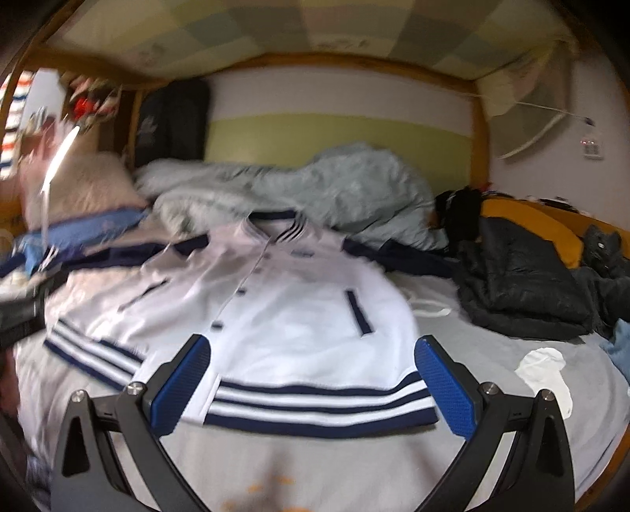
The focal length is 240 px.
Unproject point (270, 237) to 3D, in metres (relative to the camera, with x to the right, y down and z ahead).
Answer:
(-0.133, -0.091, 0.743)

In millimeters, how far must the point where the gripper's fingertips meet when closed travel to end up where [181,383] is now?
75

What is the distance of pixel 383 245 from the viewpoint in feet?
2.230

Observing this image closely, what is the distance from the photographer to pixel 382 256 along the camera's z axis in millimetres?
592

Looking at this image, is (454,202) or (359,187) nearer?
(359,187)

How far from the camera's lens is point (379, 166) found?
73.7cm

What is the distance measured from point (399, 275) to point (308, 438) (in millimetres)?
430

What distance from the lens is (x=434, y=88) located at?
2.903ft

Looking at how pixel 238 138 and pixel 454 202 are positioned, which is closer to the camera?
pixel 454 202

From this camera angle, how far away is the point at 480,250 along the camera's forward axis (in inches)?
13.30

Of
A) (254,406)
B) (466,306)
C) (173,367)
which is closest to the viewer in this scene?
(173,367)

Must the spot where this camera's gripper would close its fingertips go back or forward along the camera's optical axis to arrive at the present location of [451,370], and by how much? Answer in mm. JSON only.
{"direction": "back", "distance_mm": 53}

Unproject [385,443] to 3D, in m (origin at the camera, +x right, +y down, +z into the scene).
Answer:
(0.061, 0.148, 0.156)

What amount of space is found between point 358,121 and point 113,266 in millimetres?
1137

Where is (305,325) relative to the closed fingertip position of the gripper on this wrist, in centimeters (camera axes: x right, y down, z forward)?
(-1.2, 4.5, 19.6)

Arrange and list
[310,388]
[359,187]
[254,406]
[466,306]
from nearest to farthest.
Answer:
[254,406]
[310,388]
[466,306]
[359,187]

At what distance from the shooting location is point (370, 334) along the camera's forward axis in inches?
11.55

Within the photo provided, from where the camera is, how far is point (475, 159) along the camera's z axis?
0.972 metres

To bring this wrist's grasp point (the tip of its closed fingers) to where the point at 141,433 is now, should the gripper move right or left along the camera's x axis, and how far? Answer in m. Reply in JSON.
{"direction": "left", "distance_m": 0.050}

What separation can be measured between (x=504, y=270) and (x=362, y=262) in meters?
0.319

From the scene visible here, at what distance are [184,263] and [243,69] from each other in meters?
1.080

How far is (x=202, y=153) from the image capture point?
107.4 centimetres

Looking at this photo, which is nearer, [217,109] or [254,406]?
[254,406]

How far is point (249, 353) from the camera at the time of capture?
0.256m

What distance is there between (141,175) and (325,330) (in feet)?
3.711

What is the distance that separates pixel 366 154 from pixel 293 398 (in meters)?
0.788

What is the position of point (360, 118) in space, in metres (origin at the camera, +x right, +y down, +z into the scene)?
(0.224, -0.711, 0.988)
